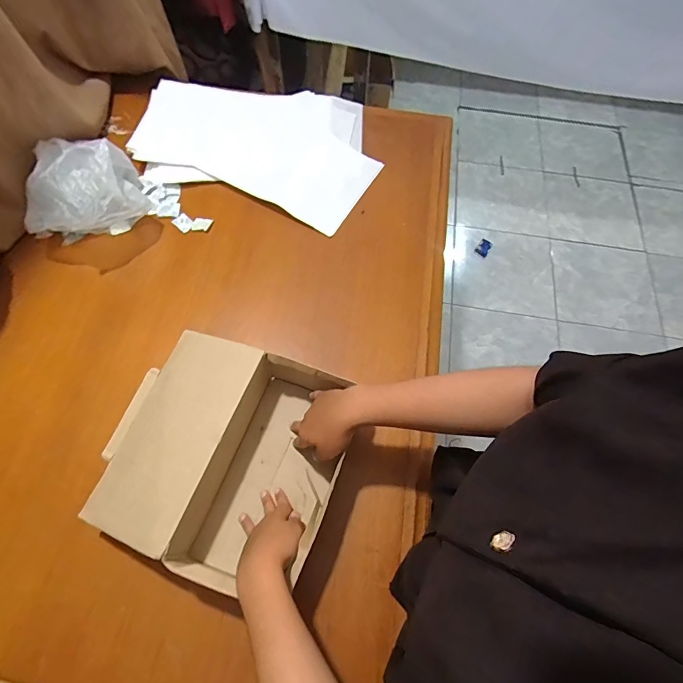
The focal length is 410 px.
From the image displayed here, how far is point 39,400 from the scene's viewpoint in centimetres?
60.0

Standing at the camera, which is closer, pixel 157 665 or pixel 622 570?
pixel 622 570

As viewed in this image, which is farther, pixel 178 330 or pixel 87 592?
pixel 178 330

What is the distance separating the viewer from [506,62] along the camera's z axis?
1.02 metres

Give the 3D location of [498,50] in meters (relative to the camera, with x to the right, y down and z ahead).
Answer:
(0.373, -0.691, 0.990)

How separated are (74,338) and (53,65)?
21.38 inches

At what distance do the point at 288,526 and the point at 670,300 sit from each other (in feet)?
5.32

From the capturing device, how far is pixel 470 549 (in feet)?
0.87

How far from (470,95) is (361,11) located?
1040 millimetres

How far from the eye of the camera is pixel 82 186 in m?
0.63

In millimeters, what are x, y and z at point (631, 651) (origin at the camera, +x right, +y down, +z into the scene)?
(120, 128, 169)

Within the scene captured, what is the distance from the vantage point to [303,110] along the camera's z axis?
887 mm

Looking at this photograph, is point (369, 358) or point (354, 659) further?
point (369, 358)

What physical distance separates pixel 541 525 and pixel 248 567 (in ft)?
0.94

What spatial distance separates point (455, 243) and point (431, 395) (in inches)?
52.24

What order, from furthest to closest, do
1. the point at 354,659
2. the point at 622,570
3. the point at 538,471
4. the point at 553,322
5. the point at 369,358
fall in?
the point at 553,322, the point at 369,358, the point at 354,659, the point at 538,471, the point at 622,570

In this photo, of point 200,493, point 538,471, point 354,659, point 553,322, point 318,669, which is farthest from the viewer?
point 553,322

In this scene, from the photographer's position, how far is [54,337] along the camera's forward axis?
645mm

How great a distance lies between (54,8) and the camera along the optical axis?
27.73 inches

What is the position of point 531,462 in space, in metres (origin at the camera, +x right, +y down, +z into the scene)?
(0.123, 0.079, 0.266)

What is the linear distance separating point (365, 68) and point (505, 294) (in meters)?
0.95

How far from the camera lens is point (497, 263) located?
159.7 centimetres

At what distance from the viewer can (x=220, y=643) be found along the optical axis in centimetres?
49.0
